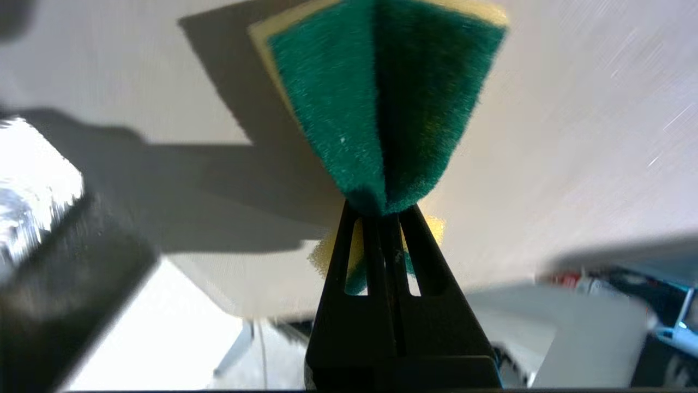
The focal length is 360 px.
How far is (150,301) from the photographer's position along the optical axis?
261 mm

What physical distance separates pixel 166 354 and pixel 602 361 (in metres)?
0.317

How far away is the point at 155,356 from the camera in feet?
0.896

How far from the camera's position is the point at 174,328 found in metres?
0.279

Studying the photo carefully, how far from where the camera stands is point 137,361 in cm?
26.4

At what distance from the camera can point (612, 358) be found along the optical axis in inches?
9.10

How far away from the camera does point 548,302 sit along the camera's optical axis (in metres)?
0.293

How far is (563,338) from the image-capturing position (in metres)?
0.264

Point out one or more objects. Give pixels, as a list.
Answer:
- green-and-yellow sponge (381, 109)

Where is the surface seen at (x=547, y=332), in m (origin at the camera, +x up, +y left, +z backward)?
(-0.103, -0.157, -0.276)

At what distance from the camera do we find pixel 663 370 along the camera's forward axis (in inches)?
8.53

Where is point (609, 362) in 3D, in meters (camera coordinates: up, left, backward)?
(-0.106, -0.172, -0.231)
